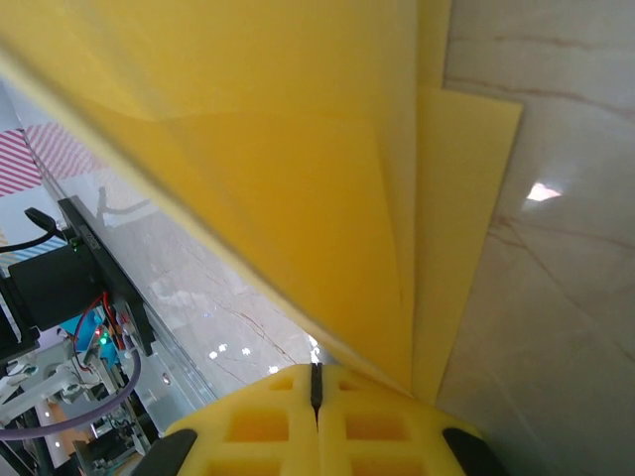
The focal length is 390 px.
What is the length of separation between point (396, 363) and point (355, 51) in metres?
0.05

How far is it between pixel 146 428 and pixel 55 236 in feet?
11.51

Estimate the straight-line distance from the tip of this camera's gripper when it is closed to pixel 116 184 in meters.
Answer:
0.16

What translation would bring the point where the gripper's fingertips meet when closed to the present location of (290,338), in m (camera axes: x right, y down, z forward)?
(-0.008, -0.008, 0.013)

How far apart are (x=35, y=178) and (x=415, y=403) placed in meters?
0.66

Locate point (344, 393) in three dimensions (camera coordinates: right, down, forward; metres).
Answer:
(0.006, 0.029, 0.074)

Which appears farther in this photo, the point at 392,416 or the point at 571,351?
the point at 392,416

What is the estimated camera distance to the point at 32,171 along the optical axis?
0.55m

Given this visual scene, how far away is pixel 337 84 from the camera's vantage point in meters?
0.06

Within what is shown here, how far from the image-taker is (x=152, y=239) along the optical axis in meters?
0.18

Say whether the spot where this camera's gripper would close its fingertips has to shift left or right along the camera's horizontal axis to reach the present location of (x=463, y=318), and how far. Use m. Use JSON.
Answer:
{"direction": "right", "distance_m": 0.020}

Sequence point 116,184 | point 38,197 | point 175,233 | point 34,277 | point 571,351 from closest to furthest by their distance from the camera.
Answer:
point 571,351 < point 175,233 < point 116,184 < point 34,277 < point 38,197

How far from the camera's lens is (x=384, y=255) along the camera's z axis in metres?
0.07

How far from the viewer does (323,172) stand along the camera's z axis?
0.07m

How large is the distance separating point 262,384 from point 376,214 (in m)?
0.04

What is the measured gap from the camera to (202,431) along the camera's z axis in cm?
6.2

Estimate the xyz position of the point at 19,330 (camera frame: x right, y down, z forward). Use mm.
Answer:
(-231, 72, 304)

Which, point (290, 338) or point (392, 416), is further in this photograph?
point (290, 338)

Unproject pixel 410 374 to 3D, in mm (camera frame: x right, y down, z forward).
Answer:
(18, 25, 71)

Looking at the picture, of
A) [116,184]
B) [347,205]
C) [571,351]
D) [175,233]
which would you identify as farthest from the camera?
[116,184]

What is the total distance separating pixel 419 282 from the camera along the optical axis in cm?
6.0

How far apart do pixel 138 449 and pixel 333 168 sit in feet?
12.90

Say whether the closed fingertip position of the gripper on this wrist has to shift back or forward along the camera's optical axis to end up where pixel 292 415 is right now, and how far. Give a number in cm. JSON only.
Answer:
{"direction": "back", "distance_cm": 2.5}

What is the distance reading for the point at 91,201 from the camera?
28.2 centimetres

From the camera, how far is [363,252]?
68 millimetres
